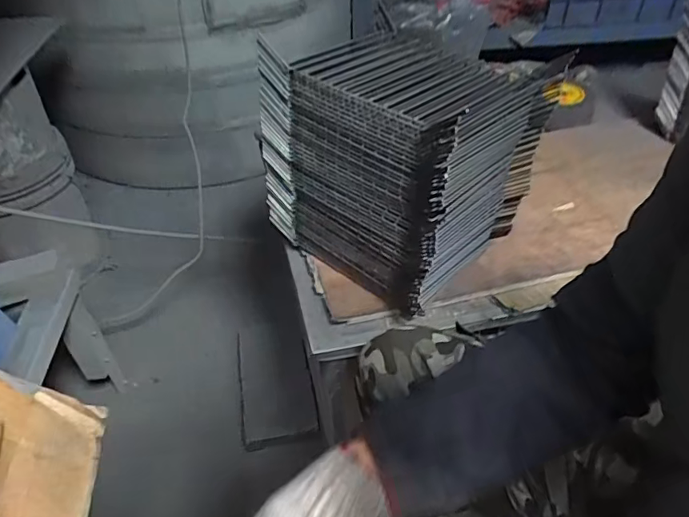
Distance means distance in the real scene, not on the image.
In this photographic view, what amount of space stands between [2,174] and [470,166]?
104.7cm

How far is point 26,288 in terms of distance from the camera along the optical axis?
883mm

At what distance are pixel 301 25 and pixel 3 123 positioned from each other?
107.8 cm

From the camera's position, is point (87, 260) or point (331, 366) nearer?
point (331, 366)

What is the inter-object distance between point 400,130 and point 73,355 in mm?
850

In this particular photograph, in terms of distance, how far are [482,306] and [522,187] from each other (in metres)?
0.173

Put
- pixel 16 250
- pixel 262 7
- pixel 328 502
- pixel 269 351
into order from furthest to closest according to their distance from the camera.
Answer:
1. pixel 262 7
2. pixel 16 250
3. pixel 269 351
4. pixel 328 502

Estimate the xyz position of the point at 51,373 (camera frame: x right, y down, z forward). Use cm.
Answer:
(-58.4, 22.9, 102.9)

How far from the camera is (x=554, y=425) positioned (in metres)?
0.420

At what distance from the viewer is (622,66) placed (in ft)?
7.527

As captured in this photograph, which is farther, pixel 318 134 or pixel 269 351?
pixel 269 351

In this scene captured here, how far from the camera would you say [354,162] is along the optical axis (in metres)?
0.619

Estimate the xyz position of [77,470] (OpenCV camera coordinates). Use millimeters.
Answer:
(-158, 125, 304)

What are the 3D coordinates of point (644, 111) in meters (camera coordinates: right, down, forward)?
(1.312, -0.642, 2.259)

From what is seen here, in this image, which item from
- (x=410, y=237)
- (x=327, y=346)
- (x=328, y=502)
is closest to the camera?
(x=328, y=502)

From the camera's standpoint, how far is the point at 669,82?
1.024 m

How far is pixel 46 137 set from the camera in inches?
46.34

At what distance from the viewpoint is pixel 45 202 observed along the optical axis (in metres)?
1.229

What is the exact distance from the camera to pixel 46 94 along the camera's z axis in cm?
135.5

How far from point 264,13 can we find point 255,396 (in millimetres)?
1105

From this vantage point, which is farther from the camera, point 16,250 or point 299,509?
point 16,250

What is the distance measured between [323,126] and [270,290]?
24.49 inches

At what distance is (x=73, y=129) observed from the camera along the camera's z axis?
5.117ft
